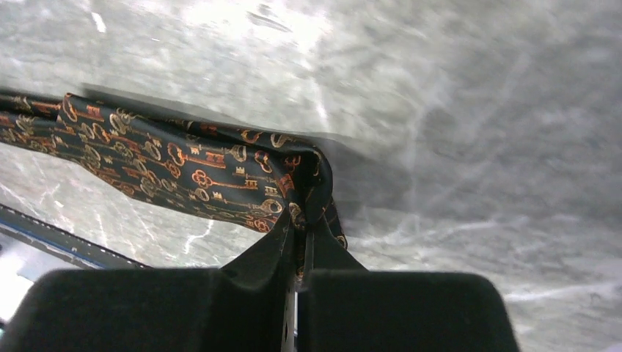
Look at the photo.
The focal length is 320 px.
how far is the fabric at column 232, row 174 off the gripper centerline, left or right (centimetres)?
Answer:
left 4 cm
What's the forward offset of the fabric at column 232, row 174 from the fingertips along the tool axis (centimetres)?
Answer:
2 cm
